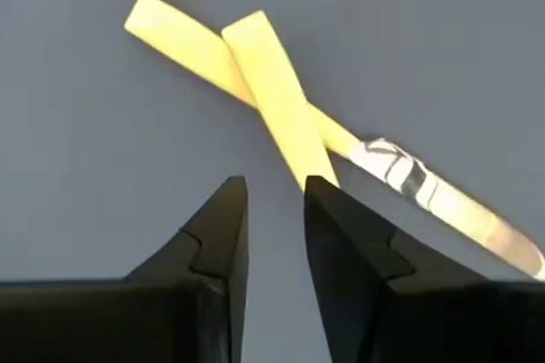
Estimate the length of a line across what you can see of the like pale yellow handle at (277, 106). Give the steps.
Actual span ≈ 1.8 cm
Opposite edges: (261, 115), (303, 94)
Apparent span = √((303 - 261)² + (115 - 94)²) = 47 px
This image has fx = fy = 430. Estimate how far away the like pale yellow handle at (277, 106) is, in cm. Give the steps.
Distance from the camera = focal length · actual span / apparent span = 430 · 1.8 / 47 = 16.5 cm
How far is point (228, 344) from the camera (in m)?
0.062
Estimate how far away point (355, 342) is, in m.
0.076
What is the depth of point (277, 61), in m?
0.165
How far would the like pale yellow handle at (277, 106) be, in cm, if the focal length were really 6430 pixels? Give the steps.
Distance from the camera = focal length · actual span / apparent span = 6430 · 1.8 / 47 = 246.3 cm
